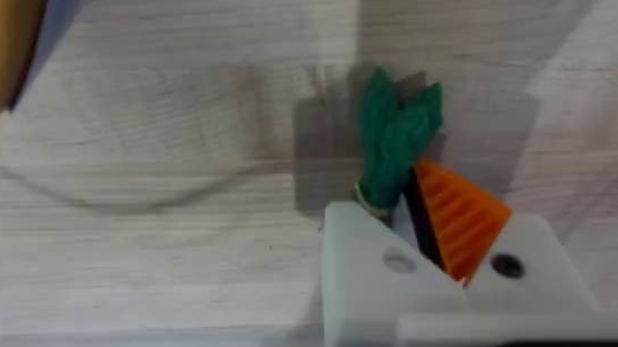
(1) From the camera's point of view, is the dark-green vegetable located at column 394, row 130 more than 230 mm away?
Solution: Nope.
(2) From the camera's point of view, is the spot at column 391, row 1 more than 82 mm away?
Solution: Yep.
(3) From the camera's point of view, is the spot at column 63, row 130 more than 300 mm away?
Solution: Nope.
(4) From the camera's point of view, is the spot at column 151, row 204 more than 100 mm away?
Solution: Yep.
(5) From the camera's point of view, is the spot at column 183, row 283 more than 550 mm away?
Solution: Nope.
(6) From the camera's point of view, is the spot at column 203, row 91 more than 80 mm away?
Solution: Yep.
